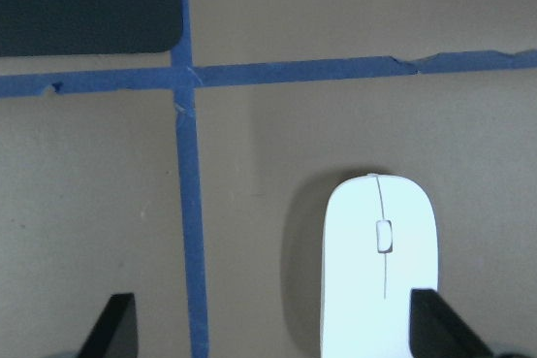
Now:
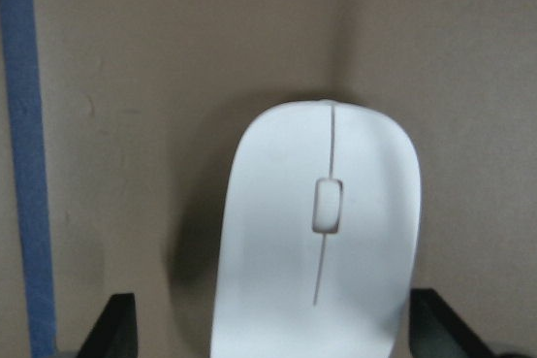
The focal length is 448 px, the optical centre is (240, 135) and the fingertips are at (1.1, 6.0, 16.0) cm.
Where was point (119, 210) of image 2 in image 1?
[249, 259]
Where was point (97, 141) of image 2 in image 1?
[234, 216]
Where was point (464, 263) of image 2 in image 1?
[467, 264]
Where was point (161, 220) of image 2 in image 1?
[276, 263]
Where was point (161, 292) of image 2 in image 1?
[278, 313]
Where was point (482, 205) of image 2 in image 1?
[471, 224]
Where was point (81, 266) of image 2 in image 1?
[226, 300]
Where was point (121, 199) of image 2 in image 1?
[250, 251]
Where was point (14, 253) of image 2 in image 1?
[182, 296]
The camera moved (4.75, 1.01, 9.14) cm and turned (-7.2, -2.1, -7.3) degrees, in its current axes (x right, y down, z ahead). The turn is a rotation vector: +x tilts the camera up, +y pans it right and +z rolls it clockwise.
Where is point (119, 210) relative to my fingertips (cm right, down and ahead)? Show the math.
Match in image 1: (249, 259)
Lens distortion: small
With the camera's turn undone = (249, 259) rotated by (7.2, 2.1, 7.3) degrees = (253, 202)
Parallax in x = 253 - 119 = 134 px
Pixels from centre = 253 - 240 = 13 px
Depth = (focal length * move right - pixels from centre * move ahead) / parallax = (448 * 4.75 - 13 * 9.14) / 134 = (2128 - 118.82) / 134 = 2009.18 / 134 = 15.0 cm
Right of the camera = (x - centre x) * depth / focal length = (119 - 240) * 15.0 / 448 = -4.1 cm
Down from the camera = (y - centre y) * depth / focal length = (210 - 135) * 15.0 / 448 = 2.5 cm
From the fingertips = (right, down, depth) - fingertips = (-4.1, 2.5, 15.0) - (1.1, 6.0, 16.0) = (-5.2, -3.5, -1.0) cm
Between the fingers? no
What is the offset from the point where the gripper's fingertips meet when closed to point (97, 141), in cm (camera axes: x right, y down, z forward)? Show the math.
Match in image 1: (234, 216)
Lens distortion: small
With the camera's turn undone = (234, 216) rotated by (7.2, 2.1, 7.3) degrees = (244, 159)
Parallax in x = 244 - 97 = 147 px
Pixels from centre = 244 - 240 = 4 px
Depth = (focal length * move right - pixels from centre * move ahead) / parallax = (448 * 4.75 - 4 * 9.14) / 147 = (2128 - 36.56) / 147 = 2091.44 / 147 = 14.2 cm
Right of the camera = (x - centre x) * depth / focal length = (97 - 240) * 14.2 / 448 = -4.5 cm
Down from the camera = (y - centre y) * depth / focal length = (141 - 135) * 14.2 / 448 = 0.2 cm
From the fingertips = (right, down, depth) - fingertips = (-4.5, 0.2, 14.2) - (1.1, 6.0, 16.0) = (-5.6, -5.8, -1.8) cm
Between the fingers? no
